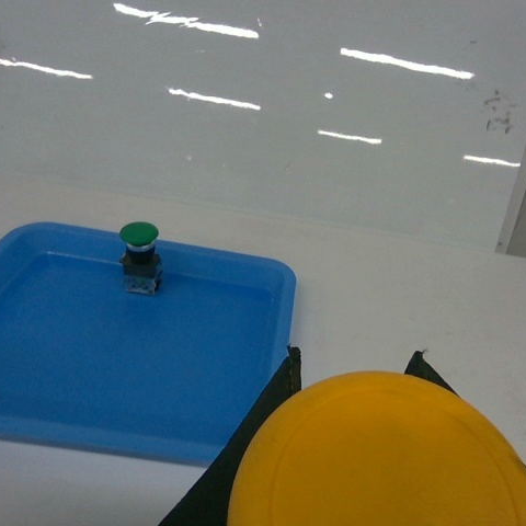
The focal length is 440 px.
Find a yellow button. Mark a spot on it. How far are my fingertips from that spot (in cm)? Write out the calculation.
Where the fingertips would meet: pixel (350, 375), depth ≈ 10.1 cm
Yellow button: pixel (365, 448), depth ≈ 6.5 cm
Forward = object depth - fingertip depth = 6.5 - 10.1 = -3.6 cm
Right of the fingertips ≈ -0.1 cm
Down from the fingertips ≈ 0.3 cm
Distance = sqrt(forward^2 + right^2 + down^2) = sqrt((-3.6)^2 + (-0.1)^2 + 0.3^2) = 3.6 cm
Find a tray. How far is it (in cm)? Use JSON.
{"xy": [68, 361], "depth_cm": 40.5}
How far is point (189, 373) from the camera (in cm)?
41.6
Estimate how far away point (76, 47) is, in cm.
59.3
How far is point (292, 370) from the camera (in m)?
0.092
